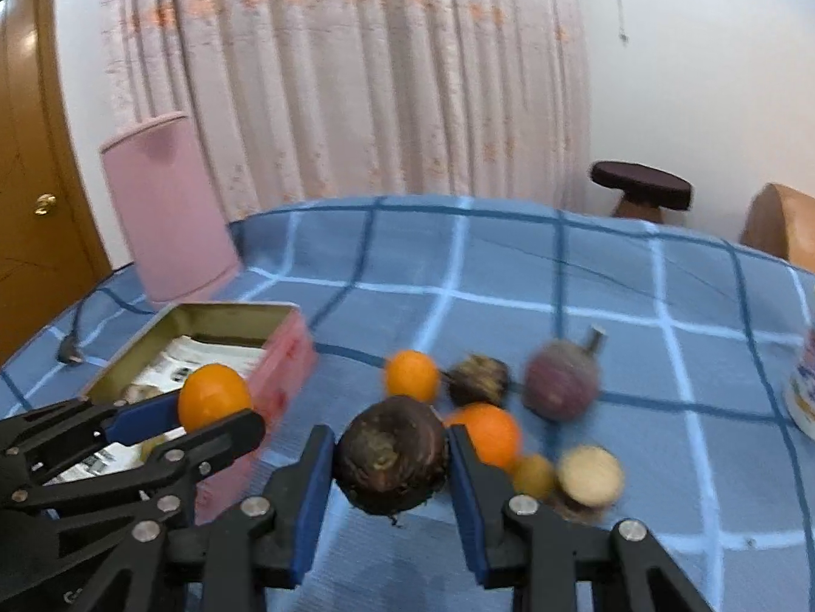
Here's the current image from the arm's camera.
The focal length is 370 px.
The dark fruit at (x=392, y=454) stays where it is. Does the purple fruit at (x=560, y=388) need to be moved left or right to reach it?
Left.

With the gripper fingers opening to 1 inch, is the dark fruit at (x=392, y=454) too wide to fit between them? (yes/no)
Yes.

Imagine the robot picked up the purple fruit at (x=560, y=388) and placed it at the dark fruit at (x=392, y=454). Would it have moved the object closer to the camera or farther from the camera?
Closer.

